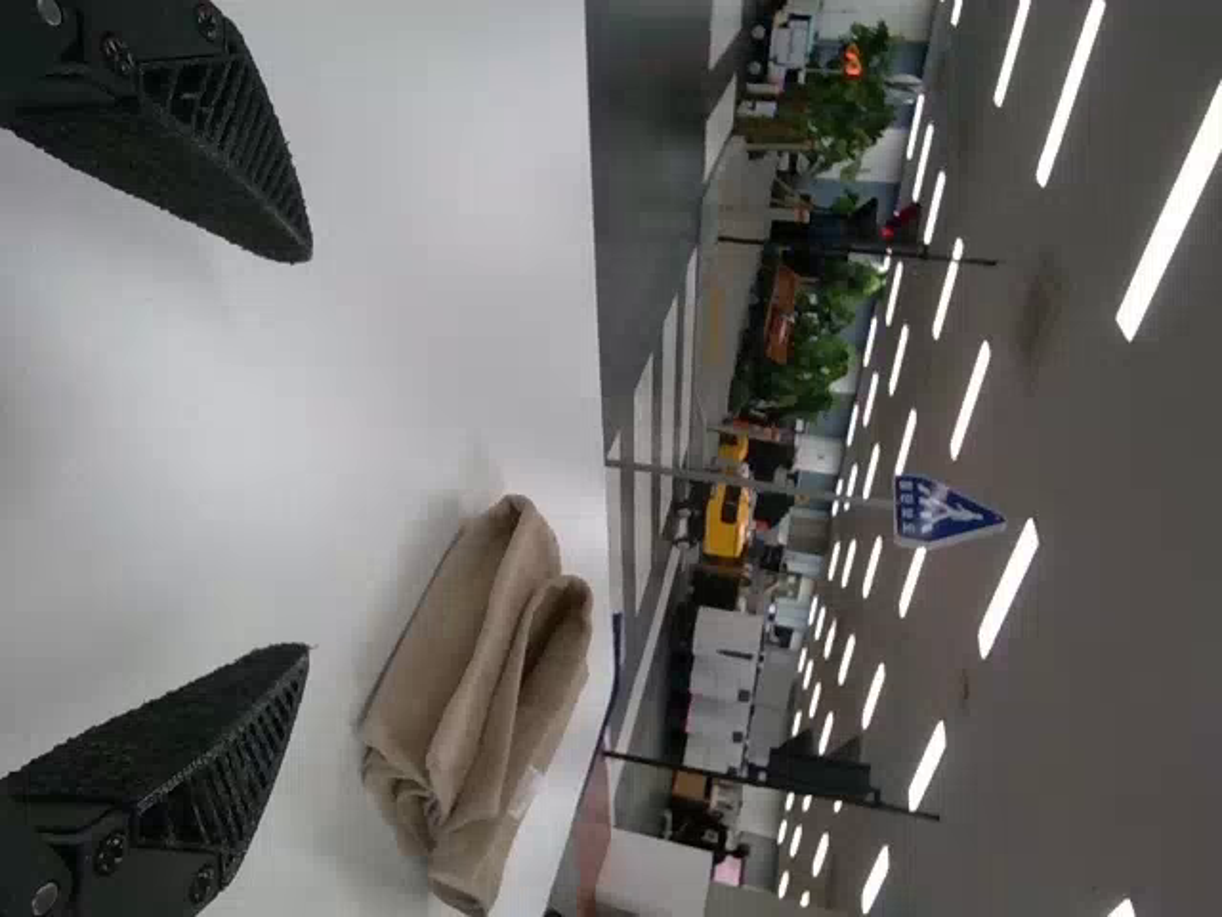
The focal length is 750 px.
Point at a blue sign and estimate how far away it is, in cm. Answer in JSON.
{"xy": [942, 512], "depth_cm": 341.5}
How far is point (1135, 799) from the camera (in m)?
3.343
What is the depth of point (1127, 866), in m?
3.338
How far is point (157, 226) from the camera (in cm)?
21.2
